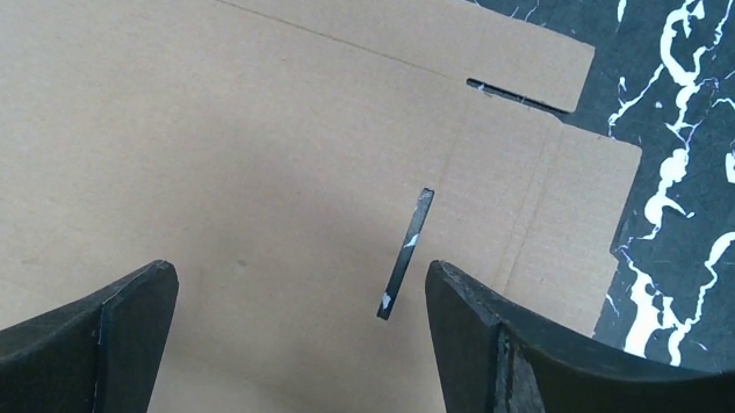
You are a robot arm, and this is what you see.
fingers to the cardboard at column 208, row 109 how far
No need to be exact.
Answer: about 3 inches
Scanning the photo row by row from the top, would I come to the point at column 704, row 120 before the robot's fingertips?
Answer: yes
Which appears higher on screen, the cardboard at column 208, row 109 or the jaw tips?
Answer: the cardboard at column 208, row 109
